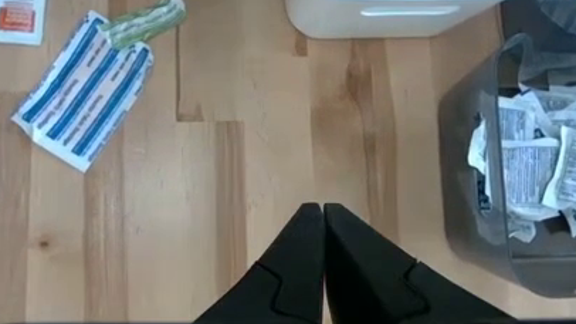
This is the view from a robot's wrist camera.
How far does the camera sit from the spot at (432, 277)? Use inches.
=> about 2.7in
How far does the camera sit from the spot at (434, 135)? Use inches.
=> about 12.6in
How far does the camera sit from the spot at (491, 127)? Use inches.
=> about 10.2in
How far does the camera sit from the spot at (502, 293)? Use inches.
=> about 12.3in
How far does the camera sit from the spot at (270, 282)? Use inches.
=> about 2.7in
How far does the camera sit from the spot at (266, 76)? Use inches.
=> about 12.1in
